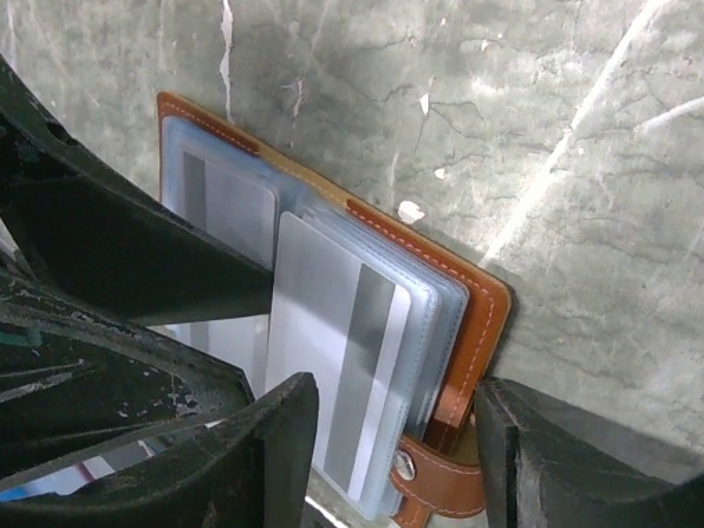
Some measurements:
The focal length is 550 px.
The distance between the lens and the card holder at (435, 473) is 0.156 meters.
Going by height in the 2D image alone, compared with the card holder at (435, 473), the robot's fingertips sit higher.
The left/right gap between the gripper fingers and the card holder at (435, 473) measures 0.009 meters right.
